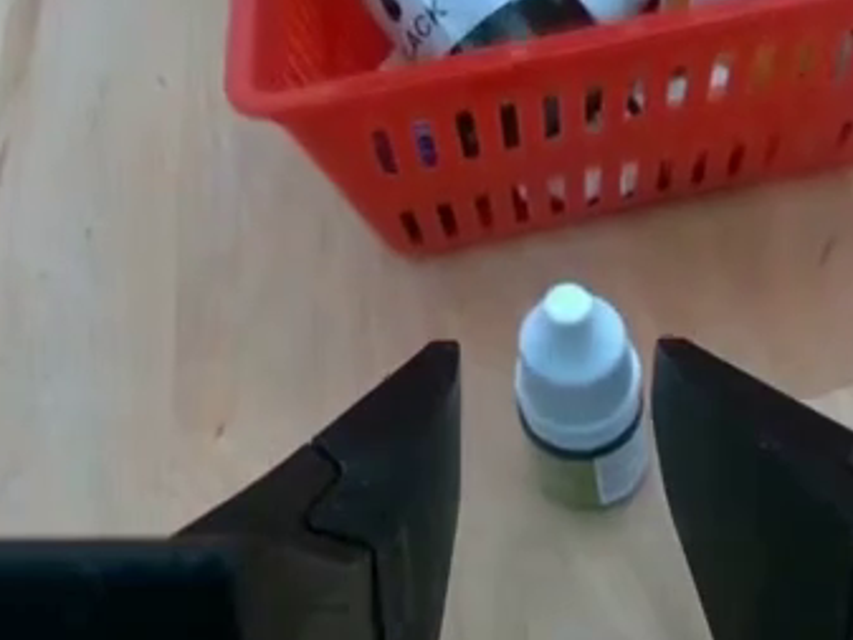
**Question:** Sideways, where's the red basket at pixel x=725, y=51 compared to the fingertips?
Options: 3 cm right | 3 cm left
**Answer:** 3 cm right

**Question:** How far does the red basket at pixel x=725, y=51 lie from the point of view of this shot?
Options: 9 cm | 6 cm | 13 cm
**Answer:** 13 cm

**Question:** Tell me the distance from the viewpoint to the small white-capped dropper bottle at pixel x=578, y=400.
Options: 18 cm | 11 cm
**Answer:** 11 cm

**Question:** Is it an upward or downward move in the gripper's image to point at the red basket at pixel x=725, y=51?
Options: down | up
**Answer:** up

